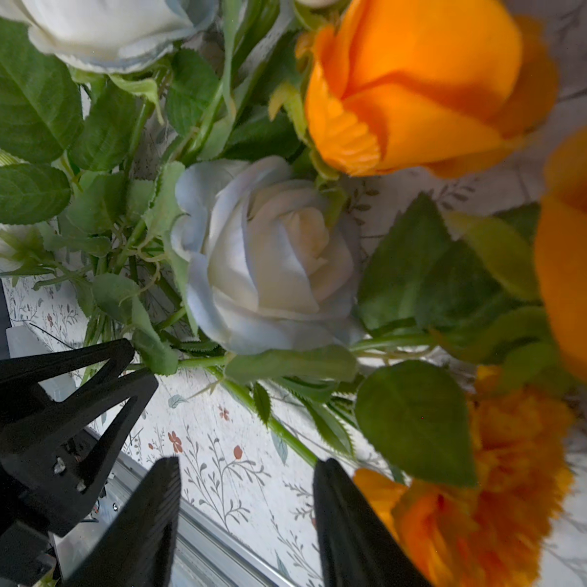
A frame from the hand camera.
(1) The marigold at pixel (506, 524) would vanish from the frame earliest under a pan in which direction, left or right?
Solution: left
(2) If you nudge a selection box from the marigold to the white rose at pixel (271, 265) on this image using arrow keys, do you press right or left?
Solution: left
